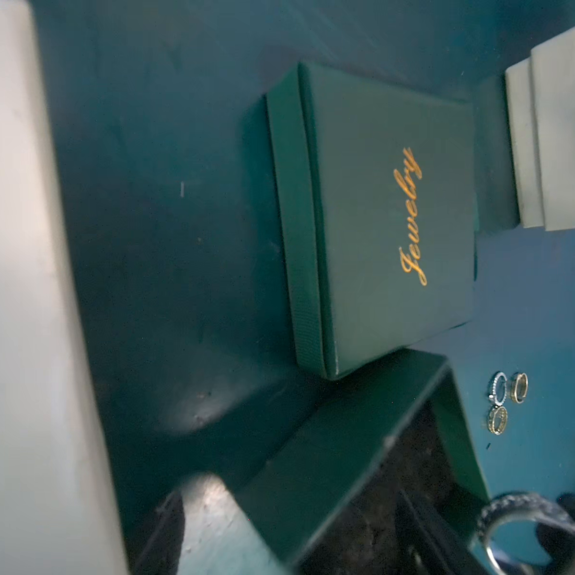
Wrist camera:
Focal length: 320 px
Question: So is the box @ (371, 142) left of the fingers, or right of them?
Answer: Should be right.

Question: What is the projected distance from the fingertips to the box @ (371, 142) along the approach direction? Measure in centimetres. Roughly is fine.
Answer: It's 4 cm.

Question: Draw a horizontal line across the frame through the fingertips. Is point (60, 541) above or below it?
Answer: In the frame, point (60, 541) is below the fingertips.

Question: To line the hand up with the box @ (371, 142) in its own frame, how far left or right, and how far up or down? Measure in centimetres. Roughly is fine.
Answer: You'd move 2 cm right and 8 cm up.

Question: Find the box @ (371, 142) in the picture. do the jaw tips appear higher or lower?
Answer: The jaw tips are lower in the picture.

